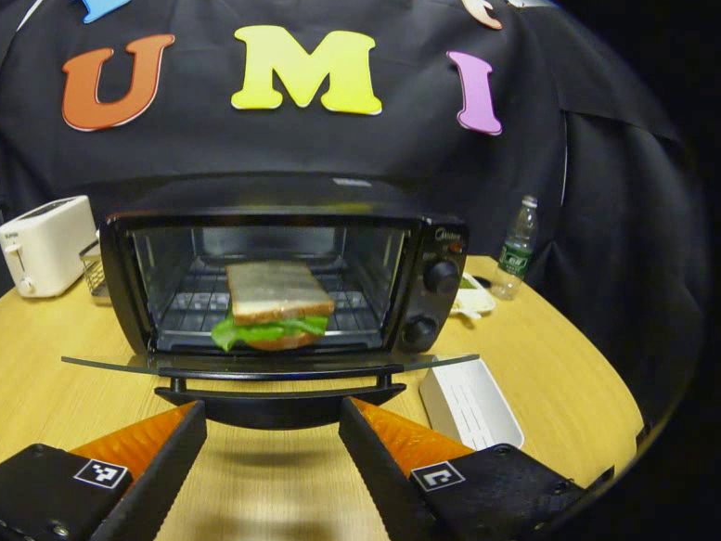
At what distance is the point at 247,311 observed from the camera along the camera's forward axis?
235 millimetres

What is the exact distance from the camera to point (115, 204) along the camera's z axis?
18.78 inches

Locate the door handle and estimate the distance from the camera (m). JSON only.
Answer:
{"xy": [279, 396], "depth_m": 0.134}

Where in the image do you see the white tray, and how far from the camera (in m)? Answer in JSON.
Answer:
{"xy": [469, 404], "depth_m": 0.231}

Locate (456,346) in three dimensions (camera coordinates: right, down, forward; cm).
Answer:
(12.9, 10.7, 36.1)

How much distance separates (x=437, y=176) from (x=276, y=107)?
1.346ft

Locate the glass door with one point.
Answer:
(108, 364)

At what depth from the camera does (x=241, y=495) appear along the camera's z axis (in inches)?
5.87

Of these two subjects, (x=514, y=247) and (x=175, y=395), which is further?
(x=514, y=247)

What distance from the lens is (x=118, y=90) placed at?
368mm

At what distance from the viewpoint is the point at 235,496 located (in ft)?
0.480

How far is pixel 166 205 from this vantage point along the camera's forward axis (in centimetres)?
19.2

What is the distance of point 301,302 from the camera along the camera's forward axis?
0.256 m

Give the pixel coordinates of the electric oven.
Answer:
(284, 195)

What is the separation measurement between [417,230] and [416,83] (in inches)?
22.72

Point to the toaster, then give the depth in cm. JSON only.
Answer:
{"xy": [45, 244], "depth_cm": 25.6}

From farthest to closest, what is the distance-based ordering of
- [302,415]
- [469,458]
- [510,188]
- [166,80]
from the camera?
[510,188]
[166,80]
[302,415]
[469,458]

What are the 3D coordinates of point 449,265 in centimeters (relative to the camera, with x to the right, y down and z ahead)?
(7.9, -0.5, 25.4)

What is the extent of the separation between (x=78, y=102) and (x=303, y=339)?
769mm

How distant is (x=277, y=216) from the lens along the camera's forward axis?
0.207m

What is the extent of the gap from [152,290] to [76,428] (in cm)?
18.6
